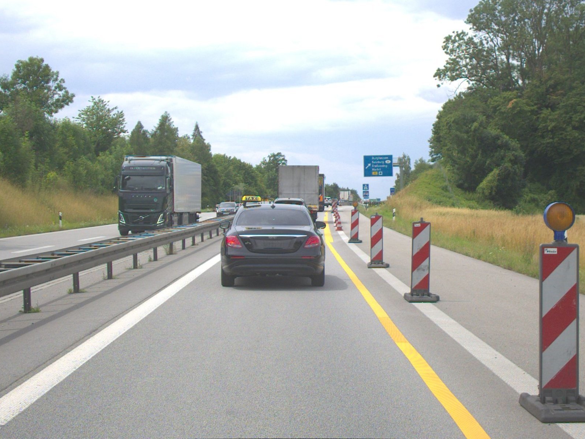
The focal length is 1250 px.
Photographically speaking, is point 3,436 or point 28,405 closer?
point 3,436

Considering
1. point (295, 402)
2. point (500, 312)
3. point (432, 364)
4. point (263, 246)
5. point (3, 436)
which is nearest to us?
point (3, 436)

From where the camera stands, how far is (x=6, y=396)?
9.84 m

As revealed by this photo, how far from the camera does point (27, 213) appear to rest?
75.3m

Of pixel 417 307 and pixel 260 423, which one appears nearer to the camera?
pixel 260 423

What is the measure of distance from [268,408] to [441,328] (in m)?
6.16

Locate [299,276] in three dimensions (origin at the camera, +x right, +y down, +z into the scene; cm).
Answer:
(12, 93, 2063)

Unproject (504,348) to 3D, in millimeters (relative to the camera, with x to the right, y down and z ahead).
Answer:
(2208, 1328, 13050)

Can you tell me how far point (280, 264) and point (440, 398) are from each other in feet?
35.6

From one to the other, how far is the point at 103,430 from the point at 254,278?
12449mm

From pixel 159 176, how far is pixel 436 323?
4972 centimetres

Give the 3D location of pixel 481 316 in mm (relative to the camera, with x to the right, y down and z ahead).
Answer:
(2511, 1277, 16689)

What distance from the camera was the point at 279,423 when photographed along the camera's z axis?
858 centimetres

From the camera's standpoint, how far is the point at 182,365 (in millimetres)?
11574

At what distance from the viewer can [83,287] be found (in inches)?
888

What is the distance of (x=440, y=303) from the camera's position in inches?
746

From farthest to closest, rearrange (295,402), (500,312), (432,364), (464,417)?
(500,312) > (432,364) > (295,402) > (464,417)

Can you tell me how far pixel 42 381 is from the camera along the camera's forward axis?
10624mm

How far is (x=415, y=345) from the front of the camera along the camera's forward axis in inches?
521

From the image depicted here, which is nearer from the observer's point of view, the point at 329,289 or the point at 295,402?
the point at 295,402

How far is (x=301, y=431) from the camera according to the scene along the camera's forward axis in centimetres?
842

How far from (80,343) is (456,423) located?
19.3 feet

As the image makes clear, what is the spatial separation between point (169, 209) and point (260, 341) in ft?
160
